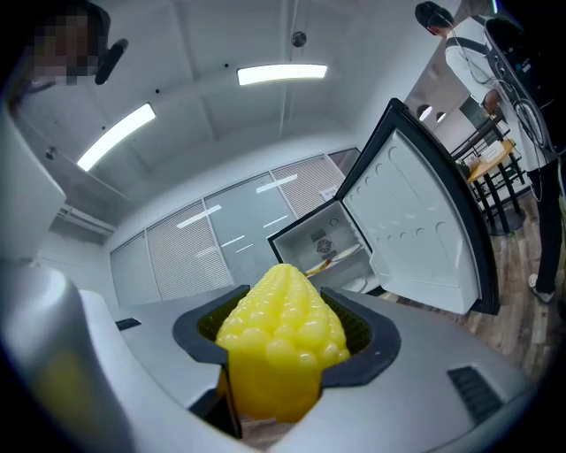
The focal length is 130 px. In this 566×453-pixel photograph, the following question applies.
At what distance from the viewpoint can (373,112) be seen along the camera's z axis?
1.803 meters

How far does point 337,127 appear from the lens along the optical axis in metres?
2.609

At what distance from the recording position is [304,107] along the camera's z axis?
230.3 cm

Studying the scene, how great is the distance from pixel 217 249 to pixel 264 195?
3.219ft

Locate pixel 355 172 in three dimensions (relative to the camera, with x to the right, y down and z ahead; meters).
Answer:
(0.207, -0.150, 0.352)

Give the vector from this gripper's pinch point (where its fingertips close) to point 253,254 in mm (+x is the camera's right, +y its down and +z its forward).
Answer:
(-383, 340, 1520)

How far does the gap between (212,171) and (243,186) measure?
0.650 metres

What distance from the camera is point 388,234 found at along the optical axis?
1.122ft

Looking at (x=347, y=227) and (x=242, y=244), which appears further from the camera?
(x=242, y=244)

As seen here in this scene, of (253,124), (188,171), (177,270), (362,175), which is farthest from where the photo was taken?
(253,124)

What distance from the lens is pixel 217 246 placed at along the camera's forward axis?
1.621 metres

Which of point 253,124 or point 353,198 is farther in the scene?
point 253,124

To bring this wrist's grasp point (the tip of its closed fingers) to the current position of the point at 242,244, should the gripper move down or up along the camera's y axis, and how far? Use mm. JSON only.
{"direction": "down", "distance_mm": 224}

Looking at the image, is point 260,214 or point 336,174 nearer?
point 260,214

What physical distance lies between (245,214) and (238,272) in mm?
765

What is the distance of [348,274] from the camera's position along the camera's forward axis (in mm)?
693

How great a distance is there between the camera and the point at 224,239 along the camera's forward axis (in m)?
1.660

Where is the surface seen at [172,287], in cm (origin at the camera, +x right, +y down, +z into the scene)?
(-151.4, 86.4, 138.3)

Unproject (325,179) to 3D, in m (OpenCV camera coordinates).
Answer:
(0.687, -0.728, 2.105)

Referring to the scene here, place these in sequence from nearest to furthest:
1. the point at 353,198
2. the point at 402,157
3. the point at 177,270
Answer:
the point at 402,157 < the point at 353,198 < the point at 177,270

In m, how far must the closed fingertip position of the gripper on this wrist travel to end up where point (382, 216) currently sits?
0.380

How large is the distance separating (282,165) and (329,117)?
210.0 centimetres

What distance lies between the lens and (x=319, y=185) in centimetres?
205.2

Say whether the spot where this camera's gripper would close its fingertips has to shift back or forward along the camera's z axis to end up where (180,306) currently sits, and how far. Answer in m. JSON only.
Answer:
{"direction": "back", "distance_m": 0.051}

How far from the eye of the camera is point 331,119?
2.679 meters

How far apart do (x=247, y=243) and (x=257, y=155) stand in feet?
5.010

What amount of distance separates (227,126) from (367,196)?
2.912 metres
